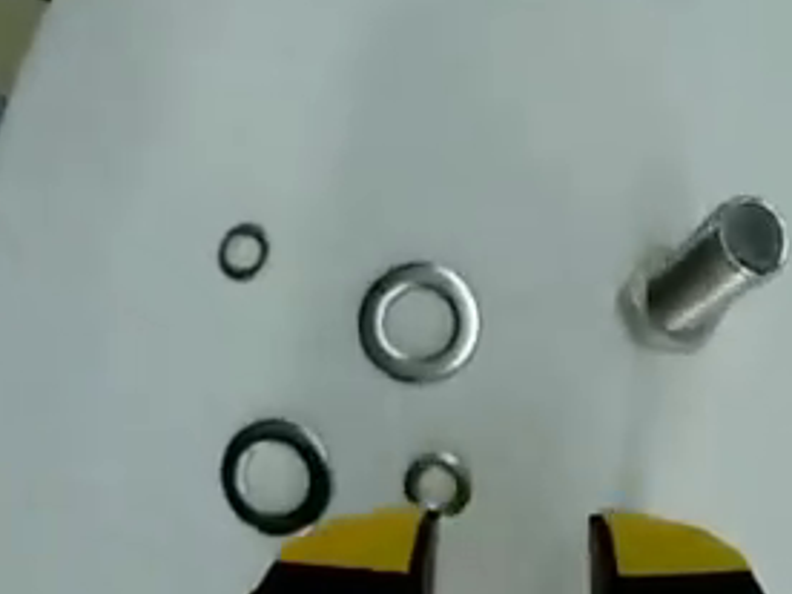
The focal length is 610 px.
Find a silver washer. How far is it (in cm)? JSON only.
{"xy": [403, 279], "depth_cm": 17.8}
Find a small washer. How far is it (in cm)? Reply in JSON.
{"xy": [271, 431], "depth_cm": 16.4}
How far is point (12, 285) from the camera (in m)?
0.18
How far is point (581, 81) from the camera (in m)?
0.20
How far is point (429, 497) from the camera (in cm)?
16.0
